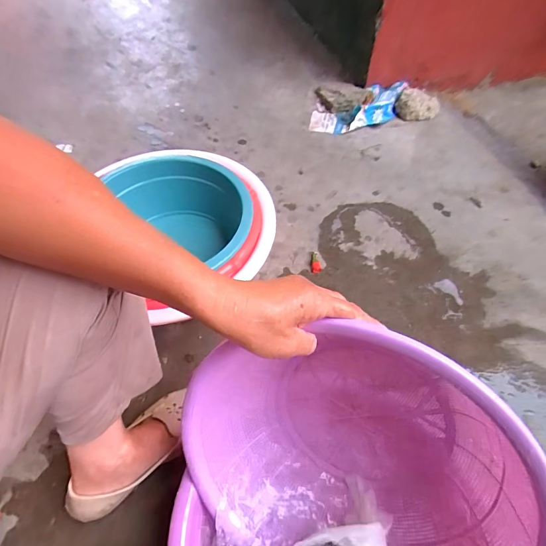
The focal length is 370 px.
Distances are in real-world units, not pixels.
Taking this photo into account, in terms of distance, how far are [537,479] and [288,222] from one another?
62.2cm

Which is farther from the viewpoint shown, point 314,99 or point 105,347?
point 314,99

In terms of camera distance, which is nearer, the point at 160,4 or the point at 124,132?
the point at 124,132

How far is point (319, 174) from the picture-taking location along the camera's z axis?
89.6 centimetres

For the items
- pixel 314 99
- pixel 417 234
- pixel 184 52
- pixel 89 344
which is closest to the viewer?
pixel 89 344

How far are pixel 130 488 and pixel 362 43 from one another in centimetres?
122.4

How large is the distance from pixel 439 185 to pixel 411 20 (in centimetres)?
47.7

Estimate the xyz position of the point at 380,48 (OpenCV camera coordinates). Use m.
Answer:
(0.302, -0.631, 1.039)

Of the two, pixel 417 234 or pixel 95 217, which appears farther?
pixel 417 234

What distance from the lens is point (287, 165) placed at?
90.8cm

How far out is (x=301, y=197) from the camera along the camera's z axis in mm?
852

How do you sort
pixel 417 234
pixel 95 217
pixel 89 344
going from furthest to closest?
pixel 417 234, pixel 89 344, pixel 95 217

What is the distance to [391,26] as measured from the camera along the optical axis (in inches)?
38.87

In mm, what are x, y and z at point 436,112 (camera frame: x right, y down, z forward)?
(467, -456, 1054)

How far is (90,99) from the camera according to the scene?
1.15 metres

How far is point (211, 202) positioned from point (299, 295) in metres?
0.52

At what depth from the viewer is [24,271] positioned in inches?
10.91

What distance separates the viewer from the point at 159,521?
20.17 inches

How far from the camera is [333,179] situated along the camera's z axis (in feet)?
2.90

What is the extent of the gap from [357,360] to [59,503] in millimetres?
459

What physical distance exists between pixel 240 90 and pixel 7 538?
1.14 m

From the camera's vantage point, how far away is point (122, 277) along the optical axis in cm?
25.3

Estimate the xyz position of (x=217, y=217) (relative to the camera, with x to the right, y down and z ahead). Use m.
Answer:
(-0.116, -0.114, 0.765)
